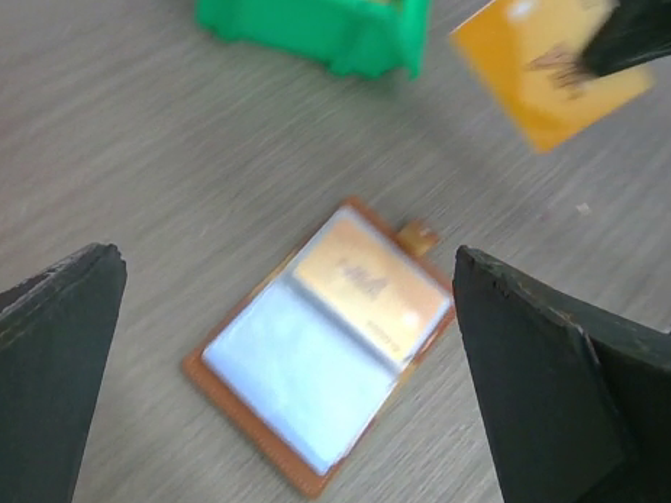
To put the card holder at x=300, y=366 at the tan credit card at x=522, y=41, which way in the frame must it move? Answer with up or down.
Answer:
up
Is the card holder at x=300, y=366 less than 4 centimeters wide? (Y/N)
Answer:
N
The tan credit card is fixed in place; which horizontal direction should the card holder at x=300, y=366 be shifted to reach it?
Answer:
right
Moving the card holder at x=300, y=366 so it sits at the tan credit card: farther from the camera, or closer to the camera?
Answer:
closer
